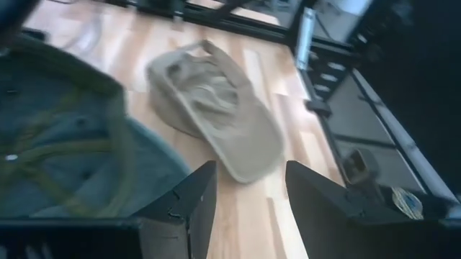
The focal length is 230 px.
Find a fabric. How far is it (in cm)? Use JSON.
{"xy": [205, 101], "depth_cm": 37.8}
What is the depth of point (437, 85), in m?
1.84
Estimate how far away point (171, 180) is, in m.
0.23
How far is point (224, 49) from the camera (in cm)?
56.4
